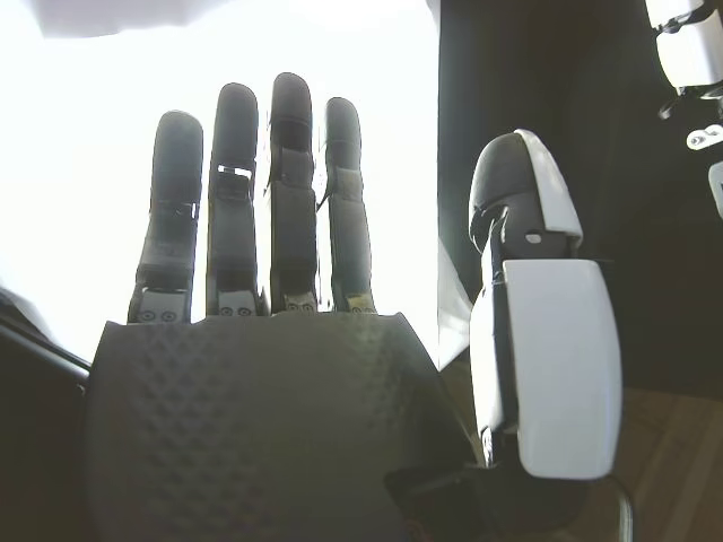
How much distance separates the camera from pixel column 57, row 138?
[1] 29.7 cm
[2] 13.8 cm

1

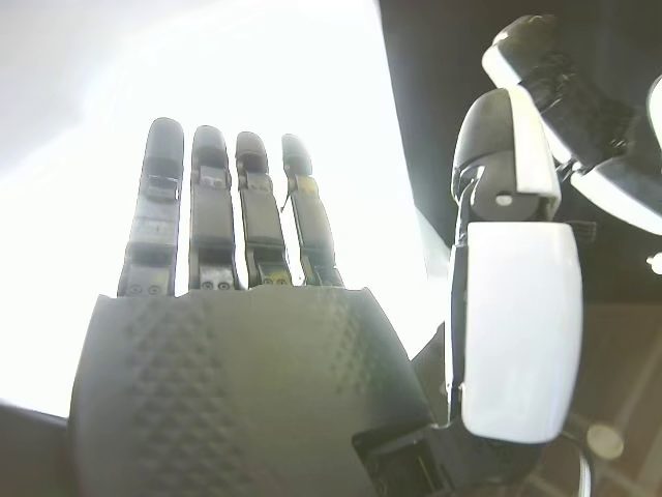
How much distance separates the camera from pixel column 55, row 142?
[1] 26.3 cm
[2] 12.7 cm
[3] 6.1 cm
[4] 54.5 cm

1

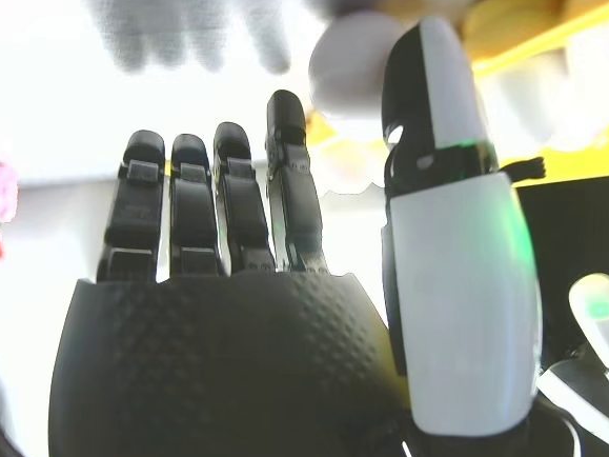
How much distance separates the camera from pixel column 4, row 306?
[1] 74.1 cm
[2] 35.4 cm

2

